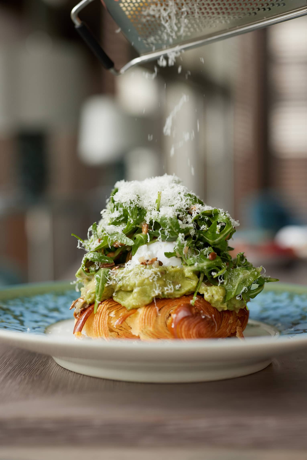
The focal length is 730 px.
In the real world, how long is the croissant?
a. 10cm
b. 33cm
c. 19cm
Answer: a.
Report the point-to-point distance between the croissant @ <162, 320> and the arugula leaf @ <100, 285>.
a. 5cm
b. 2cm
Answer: a.
